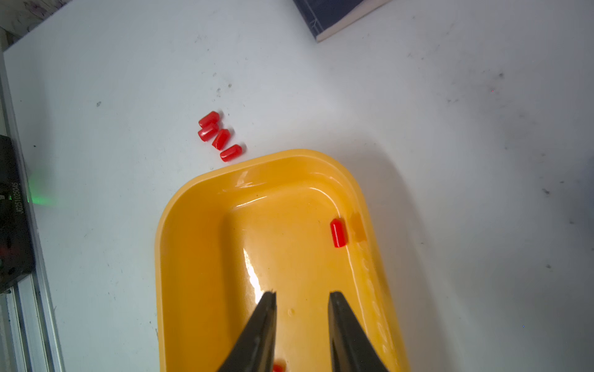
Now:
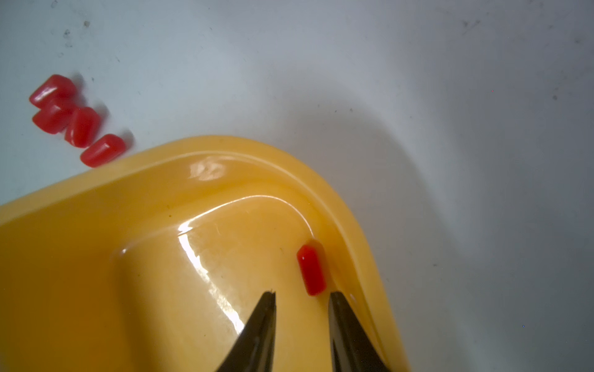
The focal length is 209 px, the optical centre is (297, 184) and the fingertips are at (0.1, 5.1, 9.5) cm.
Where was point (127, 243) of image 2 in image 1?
[231, 208]
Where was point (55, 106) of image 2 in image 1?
[210, 127]
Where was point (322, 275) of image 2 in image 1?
[343, 234]
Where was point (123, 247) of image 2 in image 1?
[229, 211]
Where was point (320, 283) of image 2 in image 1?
[342, 238]
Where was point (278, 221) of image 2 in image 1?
[319, 204]
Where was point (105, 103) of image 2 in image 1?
[233, 127]
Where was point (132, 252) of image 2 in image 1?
[233, 214]
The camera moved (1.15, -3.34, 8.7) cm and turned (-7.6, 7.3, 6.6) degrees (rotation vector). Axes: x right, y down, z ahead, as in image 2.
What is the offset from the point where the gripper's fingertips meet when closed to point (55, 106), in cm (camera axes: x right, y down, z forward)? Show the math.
Same point in image 1: (210, 127)
Lens distortion: small
With the camera's turn undone = (210, 127) rotated by (7.6, -7.3, -6.6) degrees = (163, 104)
Shift in x = 163 − 55 = 108 px
Pixels from centre = 163 − 297 = -134 px
Depth = (focal length × move right − pixels from centre × move ahead) / shift = (209 × 1.15 − (-134) × 8.7) / 108 = (240.35 − (-1165.8)) / 108 = 1406.15 / 108 = 13.0 cm
Right of the camera ≈ -15.2 cm
Down from the camera ≈ -4.6 cm
Offset = (right, down, depth) − fingertips = (-15.2, -4.6, 13.0) − (0.1, 5.1, 9.5) = (-15.3, -9.7, 3.5) cm
If I closed now, would that point be between the fingertips? no
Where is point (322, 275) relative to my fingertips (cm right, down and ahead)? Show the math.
Same point in image 1: (343, 234)
Lens distortion: small
With the camera's turn undone = (343, 234) rotated by (7.6, -7.3, -6.6) degrees = (319, 201)
Shift in y = 201 − 275 = -74 px
Pixels from centre = 201 − 184 = 17 px
Depth = (focal length × move down − pixels from centre × move ahead) / shift = (209 × (-3.34) − 17 × 8.7) / (-74) = (-698.06 − 147.9) / (-74) = -845.96 / (-74) = 11.4 cm
Right of the camera ≈ 1.3 cm
Down from the camera ≈ 4.6 cm
Offset = (right, down, depth) − fingertips = (1.3, 4.6, 11.4) − (0.1, 5.1, 9.5) = (1.2, -0.5, 1.9) cm
If I closed now, would that point be between the fingertips? no
